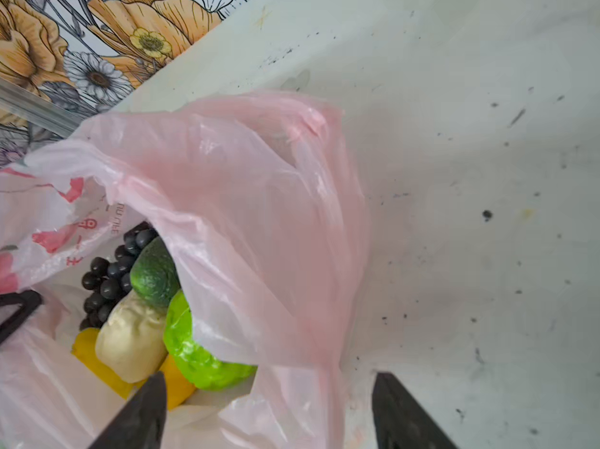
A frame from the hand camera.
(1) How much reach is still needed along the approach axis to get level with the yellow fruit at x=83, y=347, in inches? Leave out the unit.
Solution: 6
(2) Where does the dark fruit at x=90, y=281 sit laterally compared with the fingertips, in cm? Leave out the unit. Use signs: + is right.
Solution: -18
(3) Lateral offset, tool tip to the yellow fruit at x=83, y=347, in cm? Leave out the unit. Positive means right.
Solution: -17
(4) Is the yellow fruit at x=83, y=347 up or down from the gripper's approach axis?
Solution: down
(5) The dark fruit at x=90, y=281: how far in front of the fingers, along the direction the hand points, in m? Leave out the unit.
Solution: 0.20
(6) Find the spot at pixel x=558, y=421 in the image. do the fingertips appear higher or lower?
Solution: higher
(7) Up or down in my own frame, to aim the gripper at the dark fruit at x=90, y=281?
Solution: down
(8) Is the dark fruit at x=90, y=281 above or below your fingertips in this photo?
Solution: above
